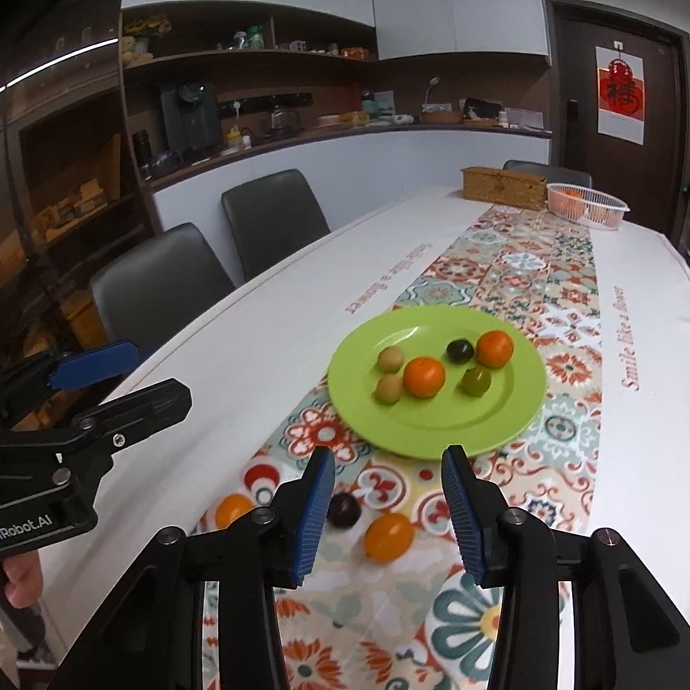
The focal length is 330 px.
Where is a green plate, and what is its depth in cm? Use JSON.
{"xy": [414, 427], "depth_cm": 28.0}
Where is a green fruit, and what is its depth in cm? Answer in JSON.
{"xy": [476, 381], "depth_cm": 29.7}
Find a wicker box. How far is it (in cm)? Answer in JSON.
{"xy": [523, 190], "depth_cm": 80.3}
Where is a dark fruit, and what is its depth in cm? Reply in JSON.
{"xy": [343, 511], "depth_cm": 21.7}
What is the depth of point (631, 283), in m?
0.482
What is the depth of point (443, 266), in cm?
54.3
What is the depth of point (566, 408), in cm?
29.2
